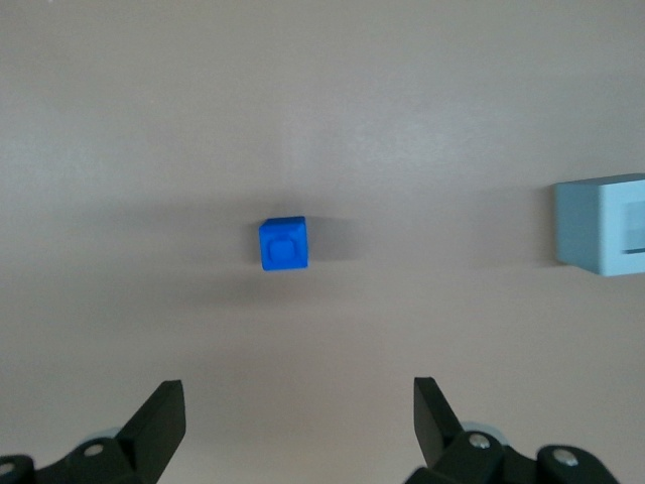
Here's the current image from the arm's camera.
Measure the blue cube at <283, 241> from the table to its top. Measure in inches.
3.1

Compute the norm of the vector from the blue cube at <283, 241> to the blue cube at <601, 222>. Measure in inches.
12.1

